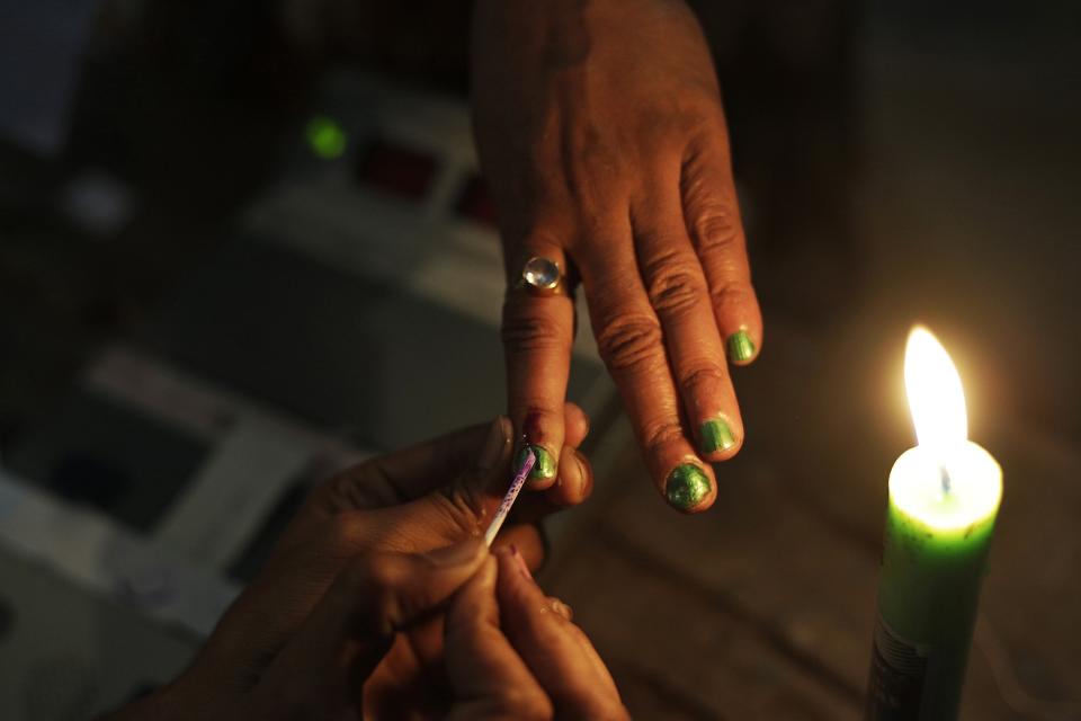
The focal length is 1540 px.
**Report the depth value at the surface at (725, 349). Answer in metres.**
0.475 metres

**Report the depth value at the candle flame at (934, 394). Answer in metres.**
0.371 metres

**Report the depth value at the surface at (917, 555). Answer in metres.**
0.355 metres

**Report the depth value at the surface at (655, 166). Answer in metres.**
0.495 metres

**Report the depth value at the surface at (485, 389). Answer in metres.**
0.547 metres

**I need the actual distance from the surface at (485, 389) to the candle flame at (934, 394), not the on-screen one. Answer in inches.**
8.2 inches

